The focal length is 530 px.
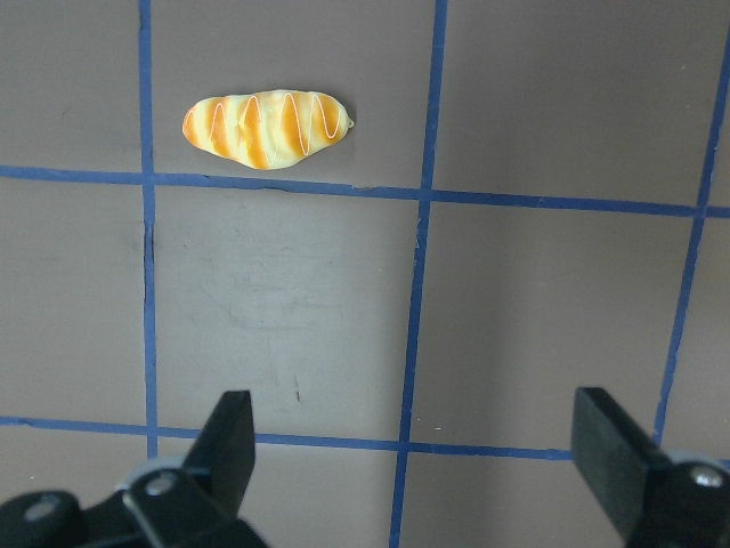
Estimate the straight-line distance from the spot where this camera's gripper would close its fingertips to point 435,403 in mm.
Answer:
361

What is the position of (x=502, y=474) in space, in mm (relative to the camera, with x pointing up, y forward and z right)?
(-198, 522, 125)

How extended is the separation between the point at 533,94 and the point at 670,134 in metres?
0.122

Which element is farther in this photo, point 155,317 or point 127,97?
point 155,317

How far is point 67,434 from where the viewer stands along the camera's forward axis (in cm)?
51.6

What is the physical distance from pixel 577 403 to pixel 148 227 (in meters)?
0.423

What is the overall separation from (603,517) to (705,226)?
298 mm

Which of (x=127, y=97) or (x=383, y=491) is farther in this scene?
(x=383, y=491)

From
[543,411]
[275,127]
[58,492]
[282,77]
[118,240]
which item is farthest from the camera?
[543,411]

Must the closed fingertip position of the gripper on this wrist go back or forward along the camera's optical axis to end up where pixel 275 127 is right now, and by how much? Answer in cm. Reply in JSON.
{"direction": "forward", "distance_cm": 25.7}

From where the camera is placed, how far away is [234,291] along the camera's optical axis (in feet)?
1.590

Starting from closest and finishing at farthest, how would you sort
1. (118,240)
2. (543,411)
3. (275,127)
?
(275,127), (118,240), (543,411)

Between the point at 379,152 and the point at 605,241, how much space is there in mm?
214

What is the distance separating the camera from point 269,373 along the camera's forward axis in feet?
1.645

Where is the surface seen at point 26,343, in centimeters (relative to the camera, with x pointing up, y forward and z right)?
(-6.6, 49.6, -32.4)

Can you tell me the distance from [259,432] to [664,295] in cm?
39.7

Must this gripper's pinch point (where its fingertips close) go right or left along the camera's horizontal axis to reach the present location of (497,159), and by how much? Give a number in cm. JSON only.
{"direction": "right", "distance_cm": 9.4}

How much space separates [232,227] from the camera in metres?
0.472

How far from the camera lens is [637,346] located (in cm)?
49.3

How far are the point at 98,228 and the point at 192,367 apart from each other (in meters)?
0.150

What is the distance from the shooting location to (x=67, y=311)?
0.489 metres

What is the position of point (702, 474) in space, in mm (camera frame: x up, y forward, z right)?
(-38, 100, 62)

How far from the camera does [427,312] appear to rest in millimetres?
487

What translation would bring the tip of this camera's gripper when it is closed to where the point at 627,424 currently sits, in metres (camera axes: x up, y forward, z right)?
(0.004, -0.037, 0.047)

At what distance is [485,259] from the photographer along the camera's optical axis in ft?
1.563

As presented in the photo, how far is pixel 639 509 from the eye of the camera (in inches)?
4.25
